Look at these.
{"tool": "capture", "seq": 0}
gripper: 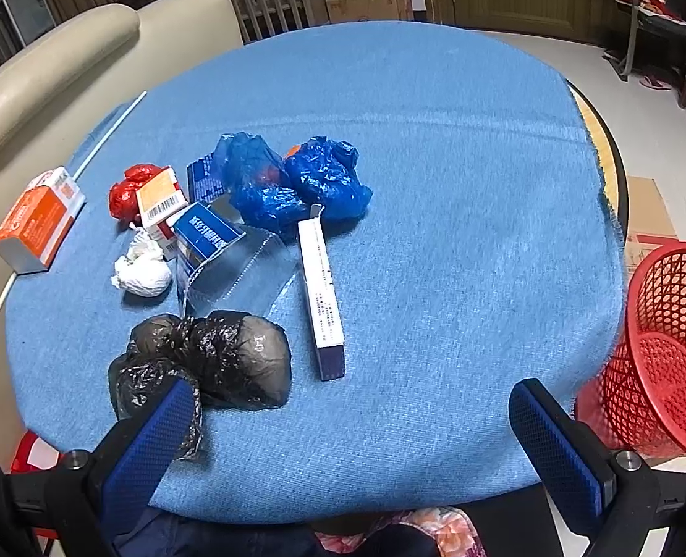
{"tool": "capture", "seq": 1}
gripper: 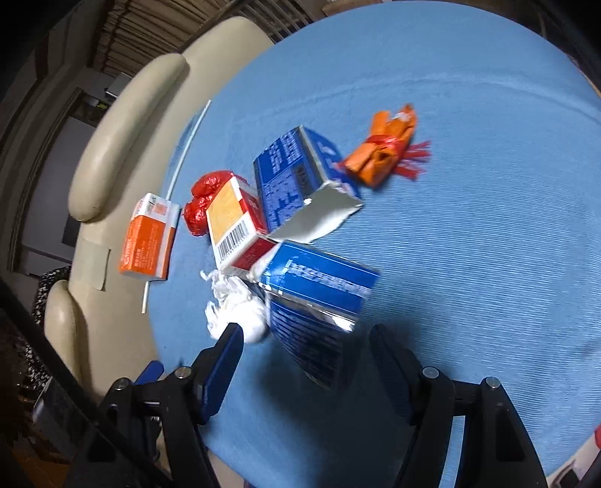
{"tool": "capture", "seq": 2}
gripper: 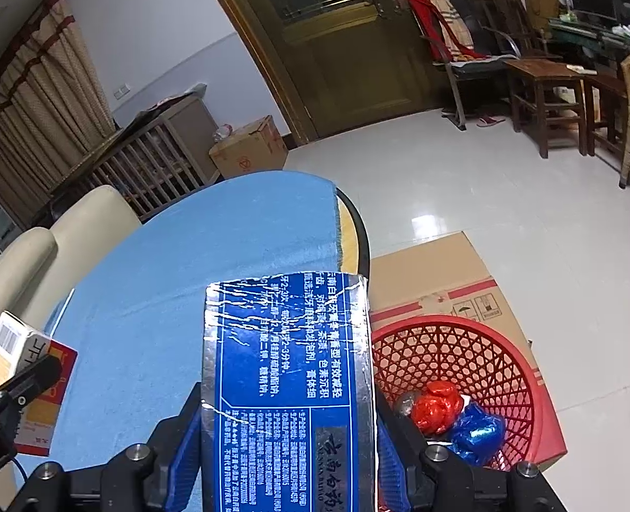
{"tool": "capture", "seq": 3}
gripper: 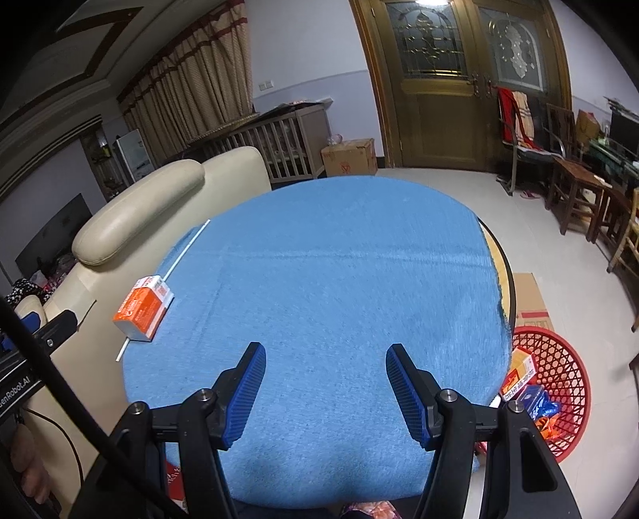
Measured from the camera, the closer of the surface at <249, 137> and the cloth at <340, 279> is the cloth at <340, 279>.
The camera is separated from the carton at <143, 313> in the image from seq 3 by 38.4 cm.
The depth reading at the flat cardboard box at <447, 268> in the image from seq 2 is 57.2 cm.
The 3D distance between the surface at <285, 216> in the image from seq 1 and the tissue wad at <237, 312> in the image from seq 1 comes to 8.1 cm.
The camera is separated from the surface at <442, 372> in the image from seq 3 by 24.4 cm.
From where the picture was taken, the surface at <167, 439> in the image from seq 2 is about 7.0 cm away.
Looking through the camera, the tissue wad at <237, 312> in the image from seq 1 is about 16.9 cm away.
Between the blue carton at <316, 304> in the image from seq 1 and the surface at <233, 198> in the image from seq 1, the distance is 10.6 cm.
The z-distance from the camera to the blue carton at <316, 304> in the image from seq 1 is 13.6 cm.
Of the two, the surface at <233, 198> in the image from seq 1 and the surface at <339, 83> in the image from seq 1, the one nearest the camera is the surface at <233, 198> in the image from seq 1.
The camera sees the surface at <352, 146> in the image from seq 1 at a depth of 19.1 cm.
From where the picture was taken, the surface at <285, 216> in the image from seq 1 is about 15.5 cm away.
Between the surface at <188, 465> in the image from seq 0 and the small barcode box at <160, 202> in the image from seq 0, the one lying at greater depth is the small barcode box at <160, 202> in the image from seq 0.
